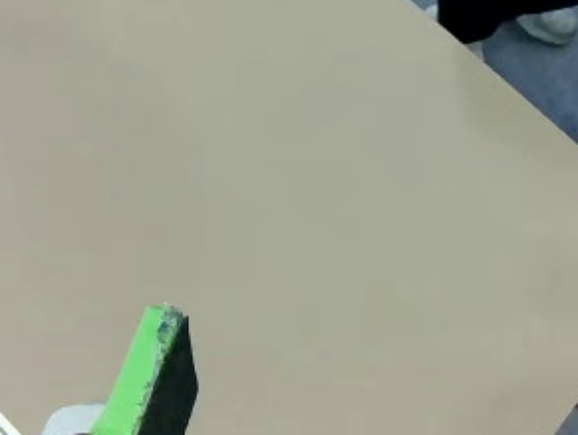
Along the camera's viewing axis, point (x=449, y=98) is 28.7 inches out.
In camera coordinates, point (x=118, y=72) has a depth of 28.0 inches.
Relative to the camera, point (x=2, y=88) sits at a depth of 27.6 inches.
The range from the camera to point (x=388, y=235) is 27.6 inches.
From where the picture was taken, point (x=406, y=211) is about 27.8 inches away.
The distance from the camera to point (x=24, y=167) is 27.2 inches.
